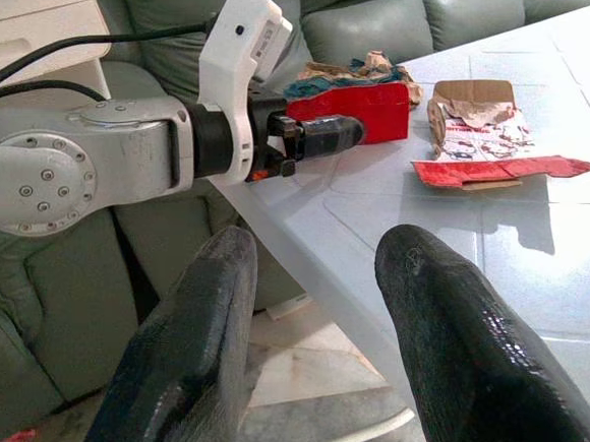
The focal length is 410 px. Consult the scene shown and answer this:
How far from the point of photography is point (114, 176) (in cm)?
20.6

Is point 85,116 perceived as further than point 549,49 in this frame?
No

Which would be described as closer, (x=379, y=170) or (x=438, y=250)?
(x=438, y=250)

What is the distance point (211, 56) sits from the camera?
9.51 inches

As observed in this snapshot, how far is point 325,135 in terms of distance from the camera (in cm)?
27.6

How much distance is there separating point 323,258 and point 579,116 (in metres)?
0.31

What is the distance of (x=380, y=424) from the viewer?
81.5cm

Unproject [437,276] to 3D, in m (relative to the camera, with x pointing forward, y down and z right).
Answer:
(0.073, 0.010, 0.025)

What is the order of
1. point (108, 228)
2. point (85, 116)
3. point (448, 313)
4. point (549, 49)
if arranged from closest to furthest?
point (448, 313) → point (85, 116) → point (549, 49) → point (108, 228)

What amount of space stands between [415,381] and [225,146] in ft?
0.62

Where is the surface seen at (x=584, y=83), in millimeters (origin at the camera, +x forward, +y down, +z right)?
(450, -148, 312)

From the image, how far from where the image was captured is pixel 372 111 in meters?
0.33

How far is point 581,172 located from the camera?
0.905ft

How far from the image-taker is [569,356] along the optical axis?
196 mm

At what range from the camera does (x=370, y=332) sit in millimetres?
221

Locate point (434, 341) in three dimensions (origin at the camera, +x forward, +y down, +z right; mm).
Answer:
(70, 20, 23)

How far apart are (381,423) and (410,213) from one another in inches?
27.00

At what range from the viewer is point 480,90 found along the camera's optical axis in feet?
1.24

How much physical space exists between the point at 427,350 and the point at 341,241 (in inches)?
7.55

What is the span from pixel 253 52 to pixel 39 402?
2.842 ft

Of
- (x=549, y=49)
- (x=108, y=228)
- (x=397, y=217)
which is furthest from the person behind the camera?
(x=108, y=228)

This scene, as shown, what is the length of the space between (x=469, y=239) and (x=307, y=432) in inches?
29.45

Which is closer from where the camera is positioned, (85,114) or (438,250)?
(438,250)
